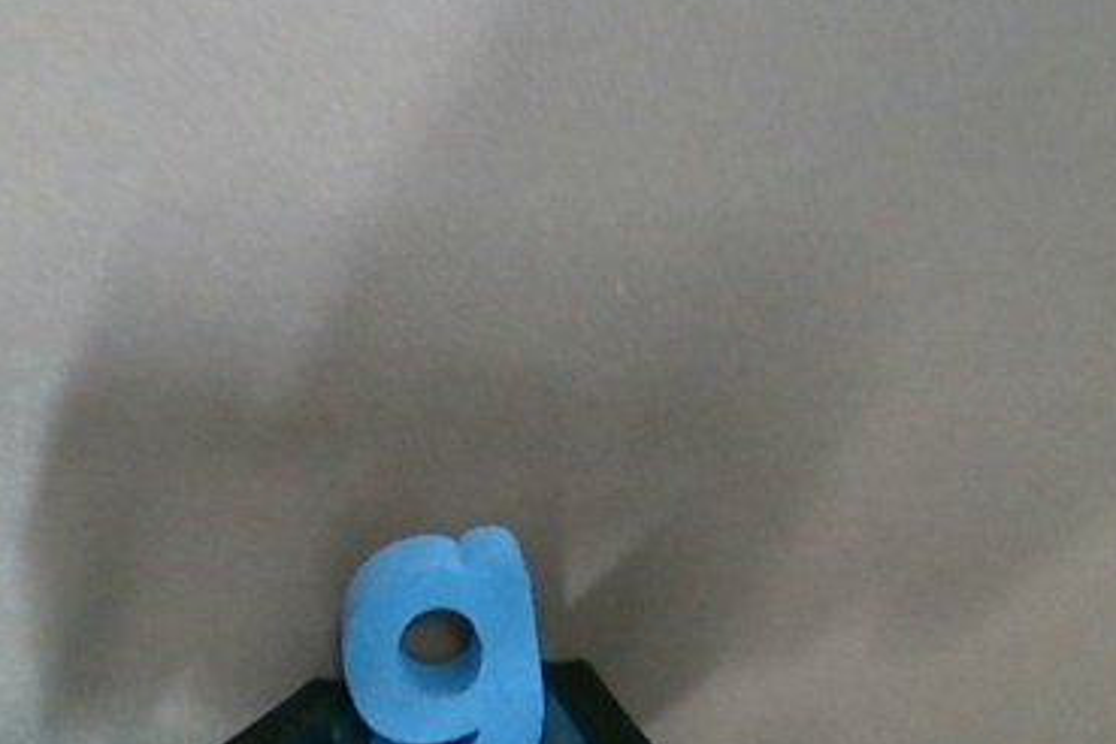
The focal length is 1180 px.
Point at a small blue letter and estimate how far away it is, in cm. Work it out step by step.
Position in the image: (458, 721)
Endpoints: (348, 682), (537, 659)
Size in pixels = sqrt((537 - 348)**2 + (682 - 659)**2) = 190 px
Actual size ~ 2.4 cm
Distance from the camera = focal length * actual size / size in pixels = 1180 * 2.4 / 190 = 14.9 cm
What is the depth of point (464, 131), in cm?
14.3
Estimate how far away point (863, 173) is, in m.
0.149
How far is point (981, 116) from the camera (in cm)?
14.9
